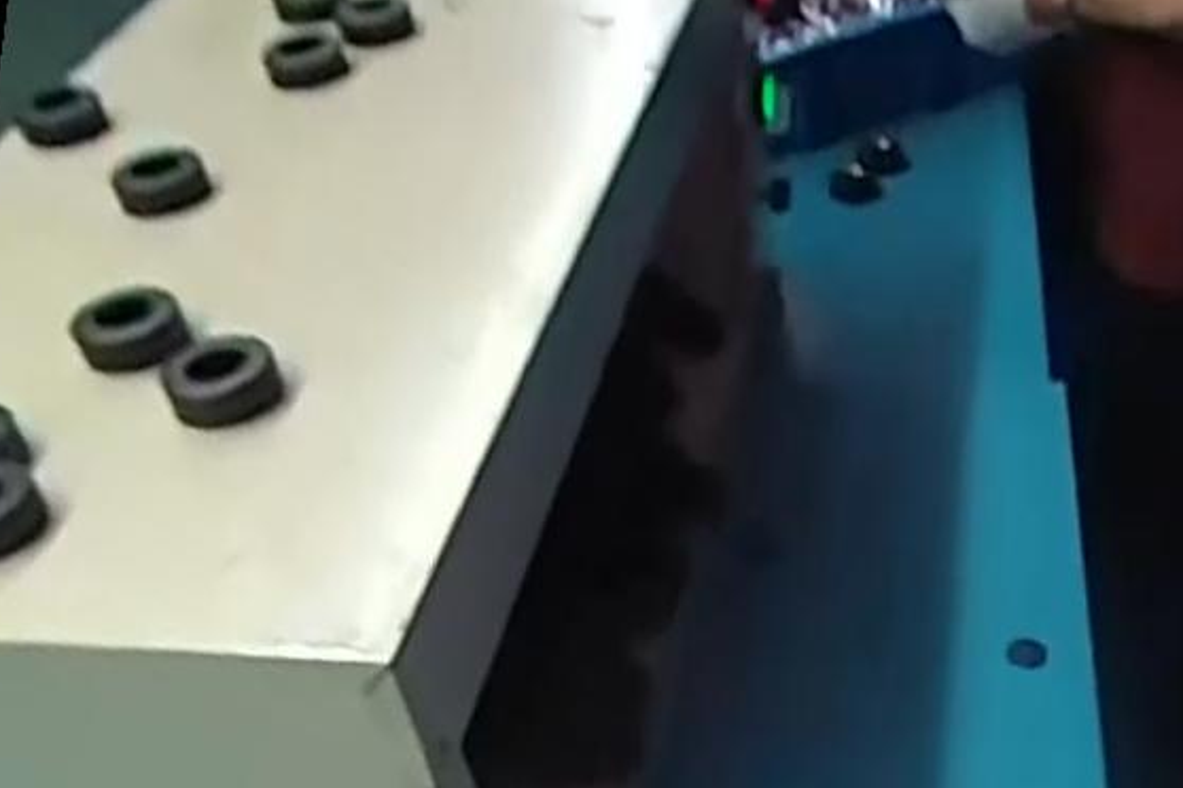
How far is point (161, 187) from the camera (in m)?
0.608
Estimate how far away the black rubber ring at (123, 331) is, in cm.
52.0
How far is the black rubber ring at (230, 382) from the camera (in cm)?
49.5
